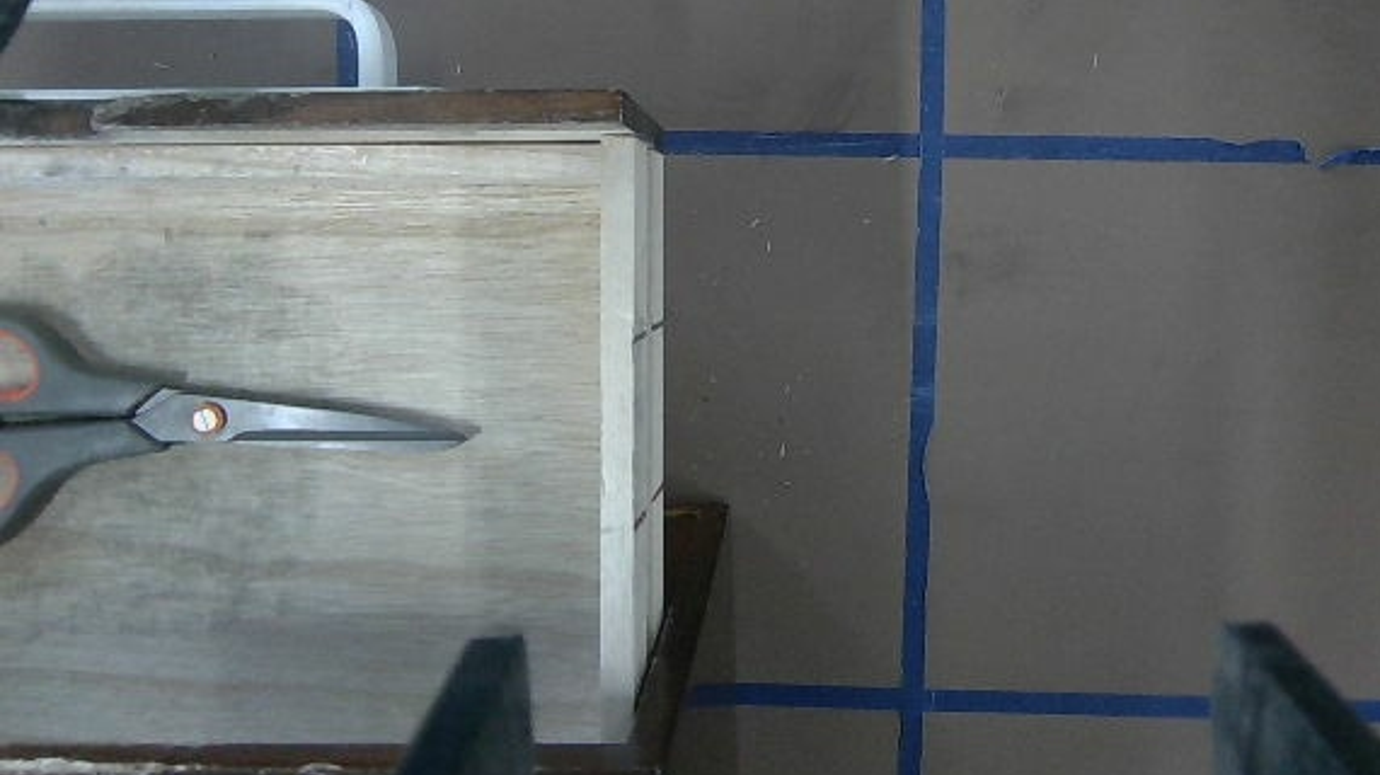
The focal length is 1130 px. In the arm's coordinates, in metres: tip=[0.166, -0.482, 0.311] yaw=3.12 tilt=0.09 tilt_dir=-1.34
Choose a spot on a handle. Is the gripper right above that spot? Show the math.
Handle: pixel (39, 454)
Where the gripper would land: (833, 373)
Error right in the image ≈ -0.250 m
Error up in the image ≈ -0.004 m
Image right, in the arm's axes = (cos(yaw), sin(yaw)) = (cos(3.12), sin(3.12)) = (-1.000, 0.022)
Image up, in the arm's axes = (-sin(yaw), cos(yaw)) = (-0.022, -1.000)
Move = error right * image right + error up * image up = -0.250 * (-1.000, 0.022) + (-0.004) * (-0.022, -1.000) = (0.250, -0.001) m
Target = tip + move = (0.166, -0.482) + (0.250, -0.001) = (0.416, -0.483) m
Length of the move = sqrt(0.250^2 + (-0.001)^2) = 0.250 m
Lined up (within 0.02 m)? 0.250 >= 0.02, so no
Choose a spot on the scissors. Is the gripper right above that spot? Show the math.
Scissors: pixel (73, 415)
Where the gripper would land: (833, 373)
Error right in the image ≈ -0.240 m
Error up in the image ≈ 0.008 m, ignoring height (the point only appears below the landing spot because of the viewpoint)
Image right, in the arm's axes = (cos(yaw), sin(yaw)) = (cos(3.12), sin(3.12)) = (-1.000, 0.022)
Image up, in the arm's axes = (-sin(yaw), cos(yaw)) = (-0.022, -1.000)
Move = error right * image right + error up * image up = -0.240 * (-1.000, 0.022) + 0.008 * (-0.022, -1.000) = (0.240, -0.013) m
Target = tip + move = (0.166, -0.482) + (0.240, -0.013) = (0.406, -0.495) m
Length of the move = sqrt(0.240^2 + (-0.013)^2) = 0.240 m
Lined up (within 0.02 m)? 0.240 >= 0.02, so no
